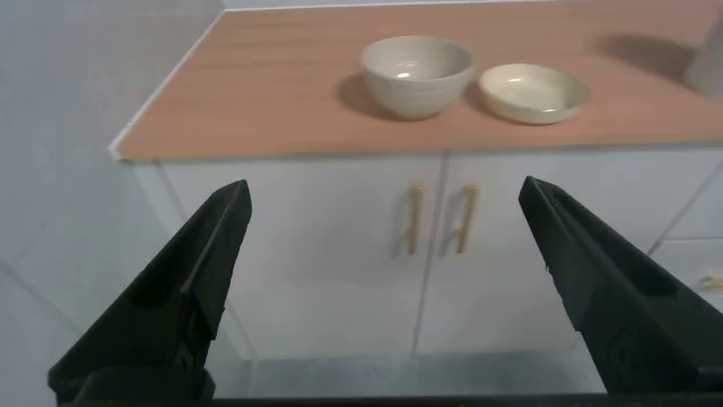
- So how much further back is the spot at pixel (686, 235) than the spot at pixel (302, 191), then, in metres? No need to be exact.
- about 0.09 meters
